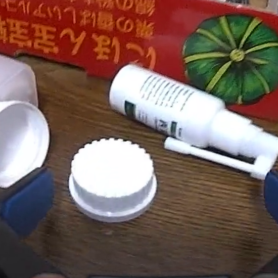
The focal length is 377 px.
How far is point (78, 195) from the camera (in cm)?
16.3
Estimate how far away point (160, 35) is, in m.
0.217
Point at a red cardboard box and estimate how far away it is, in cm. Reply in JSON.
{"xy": [108, 32], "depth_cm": 22.7}
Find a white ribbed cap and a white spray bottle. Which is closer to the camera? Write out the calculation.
White ribbed cap: pixel (112, 187), depth ≈ 16.1 cm
White spray bottle: pixel (185, 108), depth ≈ 19.2 cm
Depths: 16.1 < 19.2
Answer: white ribbed cap
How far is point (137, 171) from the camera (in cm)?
16.8
